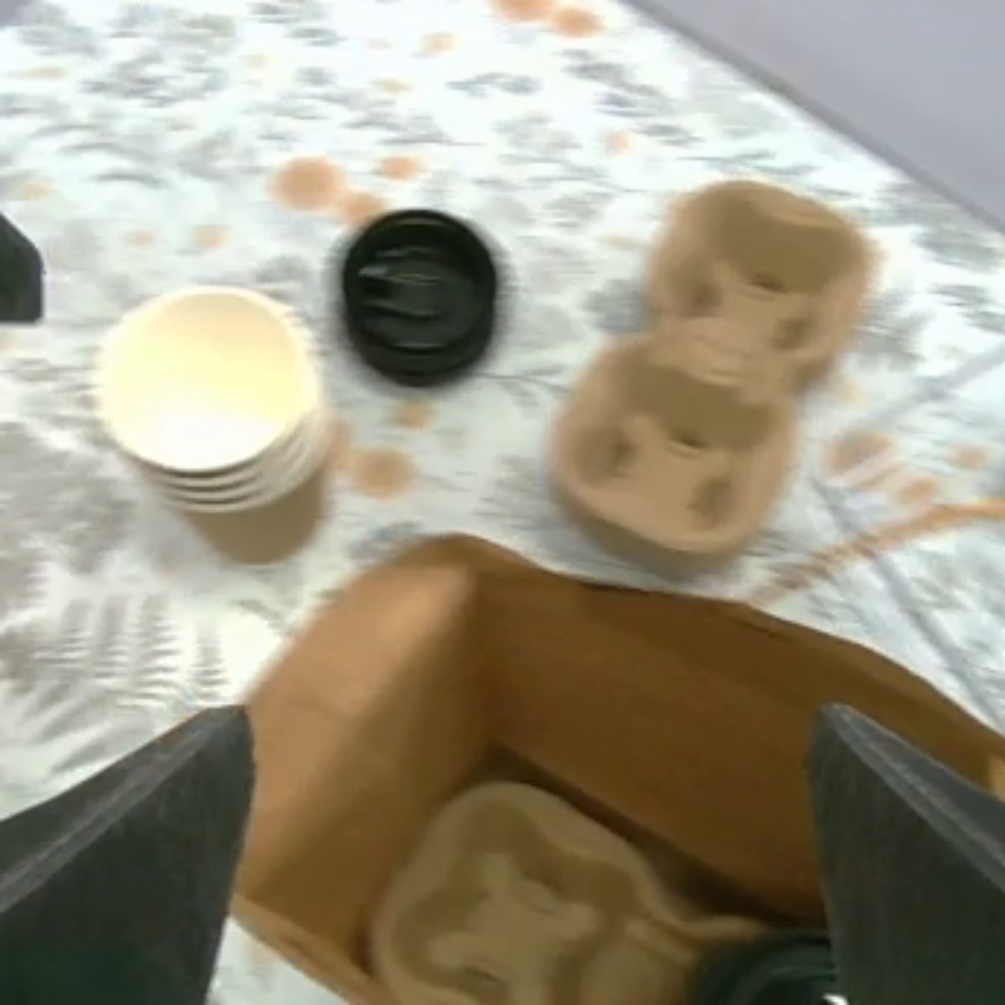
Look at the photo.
Q: Camera distance of the pulp carrier (m)? Just the number.
A: 0.493
Q: Tell me the width of the loose black lid in the real world. Measure in m. Just the number.
A: 0.083
